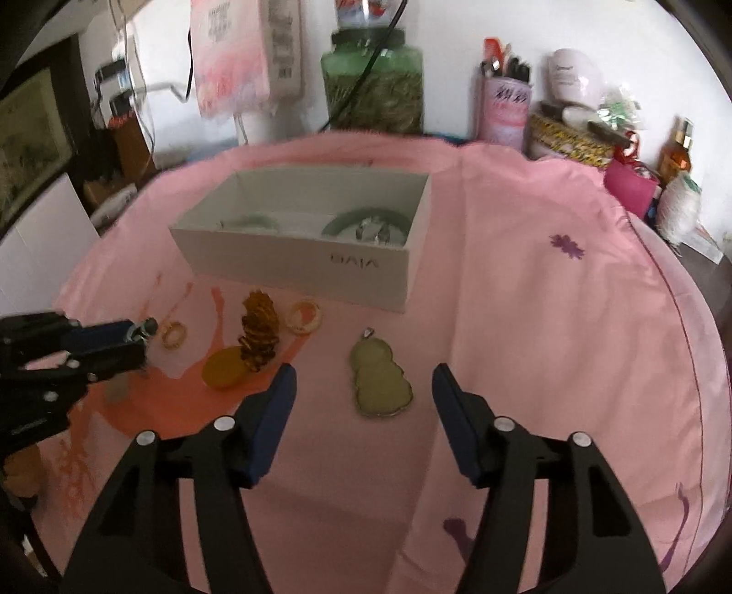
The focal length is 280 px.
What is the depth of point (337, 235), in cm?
21.6
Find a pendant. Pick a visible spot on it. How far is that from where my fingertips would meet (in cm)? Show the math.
Where the fingertips would meet: pixel (365, 377), depth ≈ 12.9 cm
Pendant: pixel (379, 380), depth ≈ 13.6 cm
Ahead = object depth − fingertip depth = 13.6 − 12.9 = 0.7 cm
Right of the fingertips ≈ 0.7 cm
Down from the fingertips ≈ 0.4 cm
Total distance = √(ahead² + right² + down²) = √(0.7² + 0.7² + 0.4²) = 1.1 cm
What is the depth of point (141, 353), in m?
0.128
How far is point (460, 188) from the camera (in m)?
0.254
